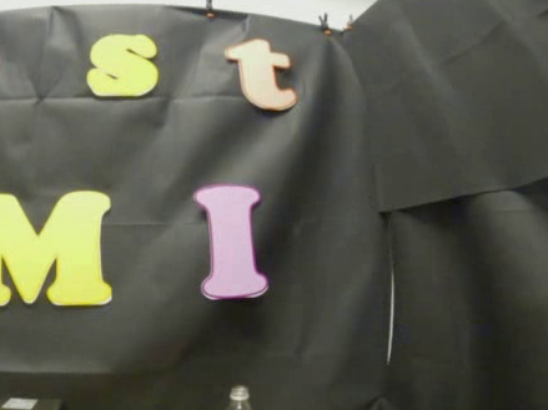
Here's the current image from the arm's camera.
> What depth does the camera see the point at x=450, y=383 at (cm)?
78.2 centimetres
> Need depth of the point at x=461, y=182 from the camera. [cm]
87.2 centimetres
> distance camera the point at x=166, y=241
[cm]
91.0 centimetres
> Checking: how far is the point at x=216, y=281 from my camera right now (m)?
0.918 metres
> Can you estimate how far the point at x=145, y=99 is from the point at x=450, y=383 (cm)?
110.3 centimetres
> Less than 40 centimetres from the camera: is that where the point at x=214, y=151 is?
No
